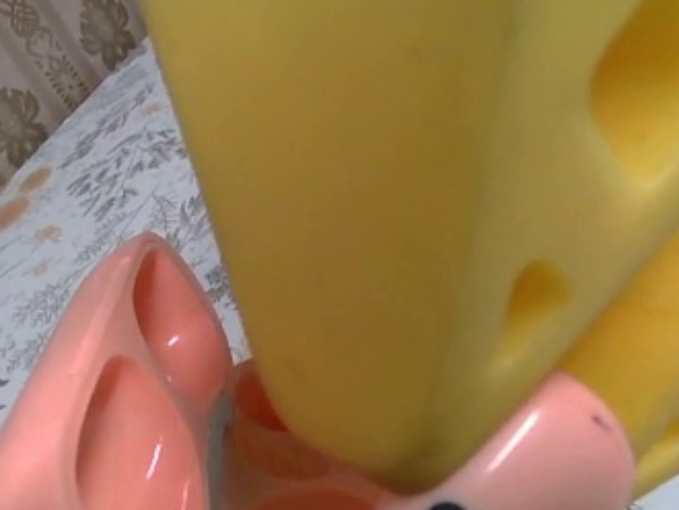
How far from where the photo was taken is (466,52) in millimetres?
35

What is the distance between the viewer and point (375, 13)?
0.123 ft

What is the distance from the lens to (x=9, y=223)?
0.57m

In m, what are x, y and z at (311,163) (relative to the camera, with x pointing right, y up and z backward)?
(-0.002, 0.005, -0.044)

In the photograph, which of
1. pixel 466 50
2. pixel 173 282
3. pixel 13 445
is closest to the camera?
pixel 466 50

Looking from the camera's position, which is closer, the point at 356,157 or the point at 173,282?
the point at 356,157

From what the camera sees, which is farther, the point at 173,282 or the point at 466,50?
the point at 173,282

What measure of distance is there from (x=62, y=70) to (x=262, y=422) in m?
0.67

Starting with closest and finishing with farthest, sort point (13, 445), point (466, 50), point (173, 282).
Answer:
1. point (466, 50)
2. point (13, 445)
3. point (173, 282)

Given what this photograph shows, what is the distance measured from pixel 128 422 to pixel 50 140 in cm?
63.3

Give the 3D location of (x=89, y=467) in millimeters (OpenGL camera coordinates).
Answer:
(-20, -17, -63)

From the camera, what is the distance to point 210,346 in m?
0.10

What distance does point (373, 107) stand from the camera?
0.04 metres

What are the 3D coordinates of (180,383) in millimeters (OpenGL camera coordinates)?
(-18, -15, -90)

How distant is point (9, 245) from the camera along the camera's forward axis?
1.784 feet

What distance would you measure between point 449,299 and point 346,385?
11 millimetres

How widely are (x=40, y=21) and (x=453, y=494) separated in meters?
0.71

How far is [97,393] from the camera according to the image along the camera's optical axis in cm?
6.8

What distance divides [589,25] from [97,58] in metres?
0.75

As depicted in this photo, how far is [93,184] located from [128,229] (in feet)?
0.28

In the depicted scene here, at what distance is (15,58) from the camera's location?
0.65 metres

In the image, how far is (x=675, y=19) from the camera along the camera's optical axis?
0.04 m
